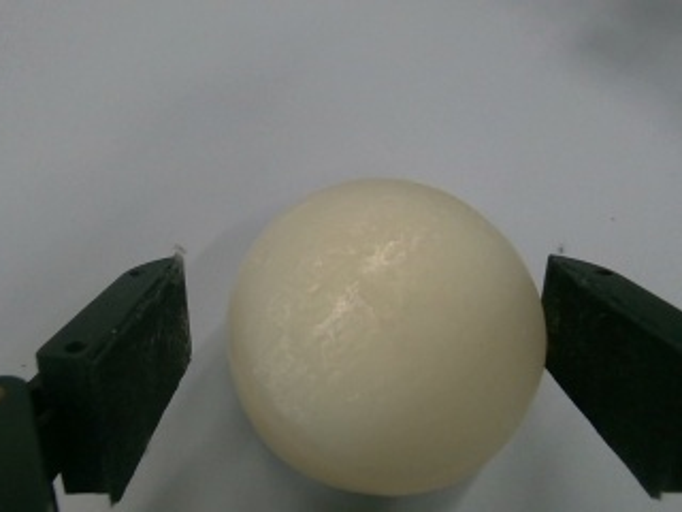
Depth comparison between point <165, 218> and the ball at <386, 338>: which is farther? point <165, 218>
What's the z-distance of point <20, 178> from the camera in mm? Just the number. 136
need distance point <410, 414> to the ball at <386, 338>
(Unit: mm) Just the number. 14
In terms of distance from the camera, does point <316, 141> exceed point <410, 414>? yep
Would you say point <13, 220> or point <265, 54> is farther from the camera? point <265, 54>
